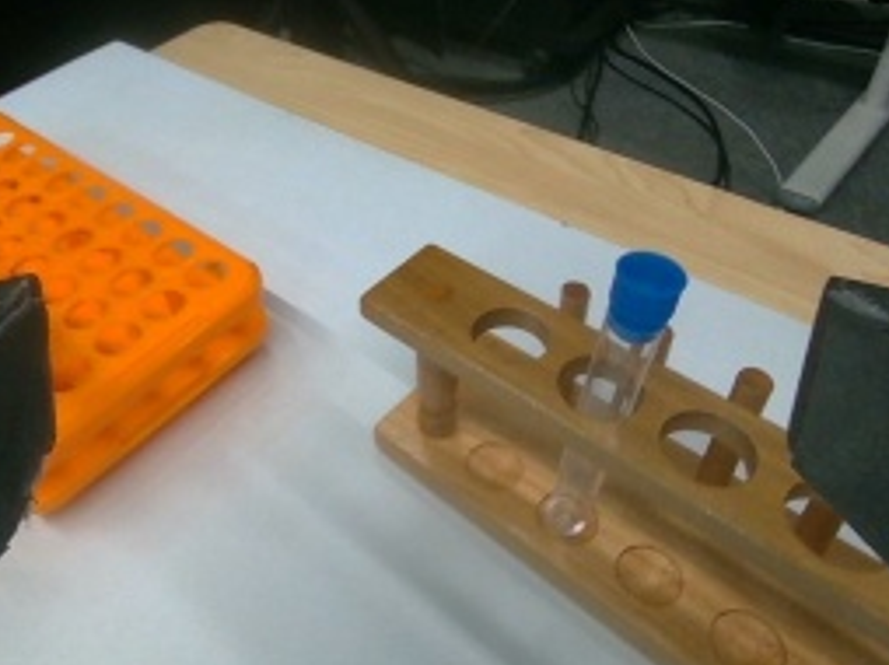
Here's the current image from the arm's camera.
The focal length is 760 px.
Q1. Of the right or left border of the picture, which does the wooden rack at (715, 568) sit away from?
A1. left

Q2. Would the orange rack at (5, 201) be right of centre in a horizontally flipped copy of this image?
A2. yes

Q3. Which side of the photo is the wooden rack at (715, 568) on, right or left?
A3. right

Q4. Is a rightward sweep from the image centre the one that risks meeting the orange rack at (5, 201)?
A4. no

